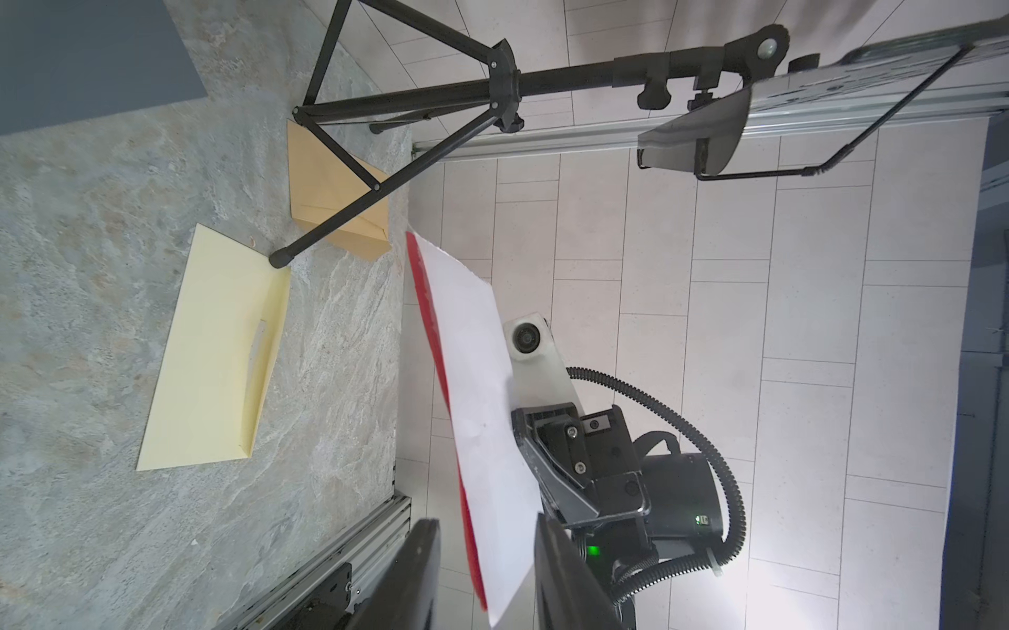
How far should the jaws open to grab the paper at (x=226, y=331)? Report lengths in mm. 107 mm
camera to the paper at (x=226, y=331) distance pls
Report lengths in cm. 37.5 cm
